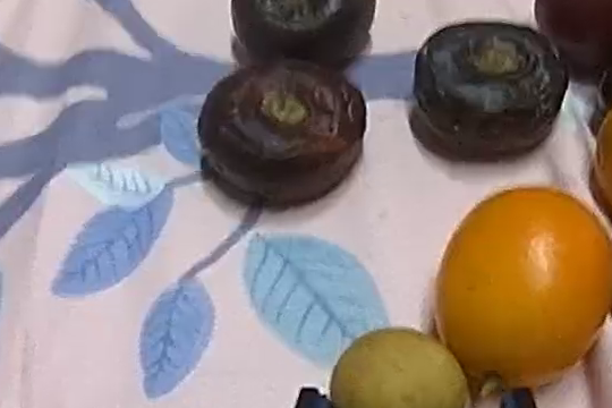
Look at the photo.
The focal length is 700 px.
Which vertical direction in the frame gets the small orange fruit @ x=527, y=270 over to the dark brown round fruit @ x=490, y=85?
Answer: Up
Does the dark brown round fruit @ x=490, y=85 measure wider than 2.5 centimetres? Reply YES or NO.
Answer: YES
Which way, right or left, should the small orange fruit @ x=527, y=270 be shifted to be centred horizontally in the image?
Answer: Left
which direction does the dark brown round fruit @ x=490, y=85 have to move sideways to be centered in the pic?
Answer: Left
